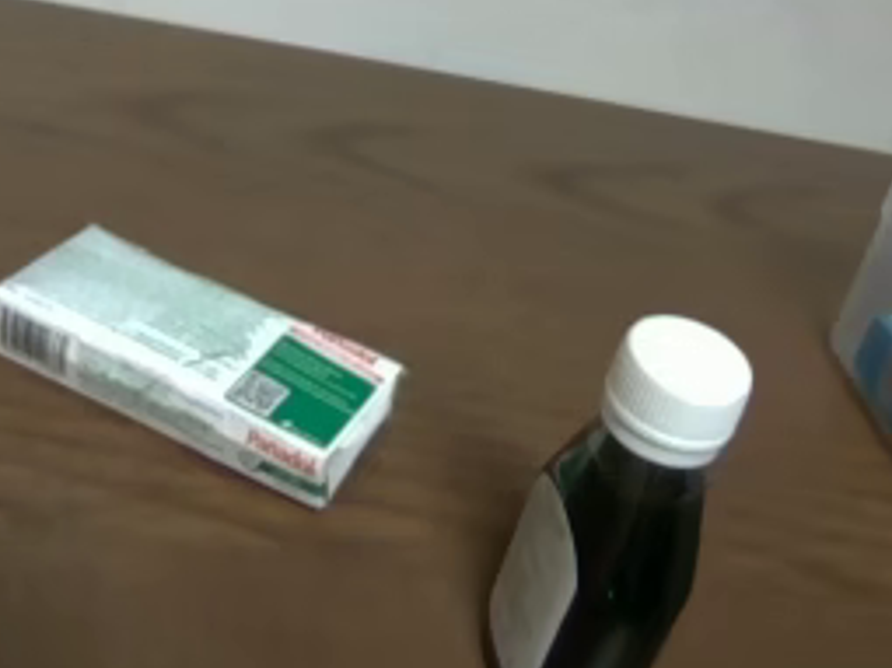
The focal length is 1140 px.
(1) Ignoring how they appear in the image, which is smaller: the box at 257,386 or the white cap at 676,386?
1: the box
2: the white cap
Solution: 2
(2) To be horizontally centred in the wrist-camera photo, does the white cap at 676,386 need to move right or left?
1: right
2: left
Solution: 2
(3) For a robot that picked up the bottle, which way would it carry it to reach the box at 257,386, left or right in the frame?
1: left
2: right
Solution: 1
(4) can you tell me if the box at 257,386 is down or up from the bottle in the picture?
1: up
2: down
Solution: 1
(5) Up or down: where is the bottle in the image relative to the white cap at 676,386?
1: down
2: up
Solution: 1
